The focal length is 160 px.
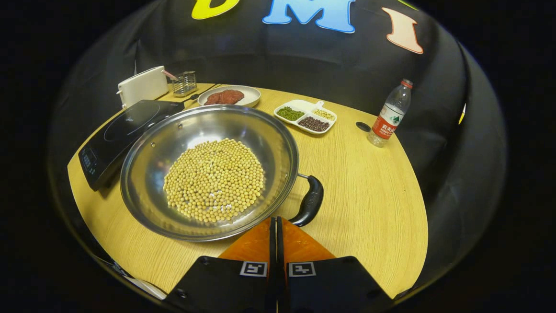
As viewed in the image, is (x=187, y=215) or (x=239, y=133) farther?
(x=239, y=133)

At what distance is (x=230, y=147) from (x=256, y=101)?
0.24 m

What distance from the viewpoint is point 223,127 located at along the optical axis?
0.30 meters

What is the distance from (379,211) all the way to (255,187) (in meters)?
0.23

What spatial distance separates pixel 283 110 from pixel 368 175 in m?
0.32

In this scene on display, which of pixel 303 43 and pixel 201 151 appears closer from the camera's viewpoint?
pixel 201 151

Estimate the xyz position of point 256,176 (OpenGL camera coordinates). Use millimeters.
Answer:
(-36, -38, -251)

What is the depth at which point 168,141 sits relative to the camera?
25.6 cm

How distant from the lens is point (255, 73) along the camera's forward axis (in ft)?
1.95

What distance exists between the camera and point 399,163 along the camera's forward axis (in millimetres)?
336

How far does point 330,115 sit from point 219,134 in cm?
34.0

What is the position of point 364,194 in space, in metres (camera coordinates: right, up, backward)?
(0.168, -0.085, -0.258)

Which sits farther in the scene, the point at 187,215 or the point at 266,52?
the point at 266,52

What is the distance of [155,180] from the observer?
0.681 ft

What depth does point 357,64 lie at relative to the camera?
44.5 centimetres

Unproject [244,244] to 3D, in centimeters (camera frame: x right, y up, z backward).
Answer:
(-2.5, -7.4, -9.5)

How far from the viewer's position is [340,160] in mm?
327

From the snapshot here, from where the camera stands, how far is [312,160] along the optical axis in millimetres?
320

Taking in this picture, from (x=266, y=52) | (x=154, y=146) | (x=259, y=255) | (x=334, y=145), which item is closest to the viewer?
(x=259, y=255)

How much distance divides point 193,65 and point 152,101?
42.8 centimetres

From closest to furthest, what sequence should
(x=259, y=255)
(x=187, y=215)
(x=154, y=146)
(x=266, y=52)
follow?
(x=259, y=255)
(x=187, y=215)
(x=154, y=146)
(x=266, y=52)

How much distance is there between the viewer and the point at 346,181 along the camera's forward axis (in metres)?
0.28

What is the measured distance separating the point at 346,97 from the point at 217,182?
606mm
